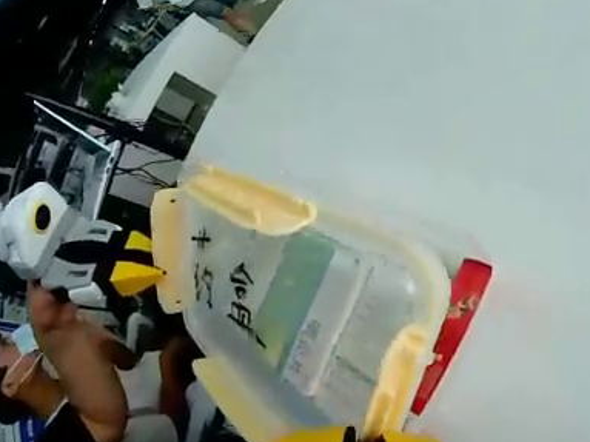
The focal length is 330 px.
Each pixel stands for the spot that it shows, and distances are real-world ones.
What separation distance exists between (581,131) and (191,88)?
1.848m

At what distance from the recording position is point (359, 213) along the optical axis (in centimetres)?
24.8

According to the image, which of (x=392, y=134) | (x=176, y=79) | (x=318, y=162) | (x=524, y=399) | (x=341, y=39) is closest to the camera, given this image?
(x=524, y=399)

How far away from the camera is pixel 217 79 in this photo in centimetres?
169.1

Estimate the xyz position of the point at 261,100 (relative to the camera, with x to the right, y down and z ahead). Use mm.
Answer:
(-51, -165, 426)

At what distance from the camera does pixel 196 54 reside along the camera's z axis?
157.2 cm

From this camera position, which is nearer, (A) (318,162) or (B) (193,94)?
(A) (318,162)

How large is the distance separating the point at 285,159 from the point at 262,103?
0.131 m

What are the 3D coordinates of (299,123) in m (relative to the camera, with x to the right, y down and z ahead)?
(0.002, -0.105, 0.343)

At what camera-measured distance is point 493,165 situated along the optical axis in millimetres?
185

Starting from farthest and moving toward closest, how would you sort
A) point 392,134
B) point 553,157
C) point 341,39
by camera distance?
1. point 341,39
2. point 392,134
3. point 553,157

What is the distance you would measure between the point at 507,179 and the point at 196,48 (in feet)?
5.915

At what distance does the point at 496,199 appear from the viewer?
0.580 feet

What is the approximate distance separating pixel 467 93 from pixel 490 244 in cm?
12.6

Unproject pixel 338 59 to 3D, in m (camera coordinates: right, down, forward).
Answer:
(0.040, -0.189, 0.343)

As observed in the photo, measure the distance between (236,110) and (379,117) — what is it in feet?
0.880

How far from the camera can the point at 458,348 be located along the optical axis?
0.533 ft

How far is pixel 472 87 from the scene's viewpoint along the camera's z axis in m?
0.215

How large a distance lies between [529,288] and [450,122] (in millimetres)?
135

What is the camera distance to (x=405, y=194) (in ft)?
0.737

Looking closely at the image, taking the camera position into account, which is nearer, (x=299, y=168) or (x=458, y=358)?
(x=458, y=358)

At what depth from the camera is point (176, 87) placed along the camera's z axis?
165.1cm
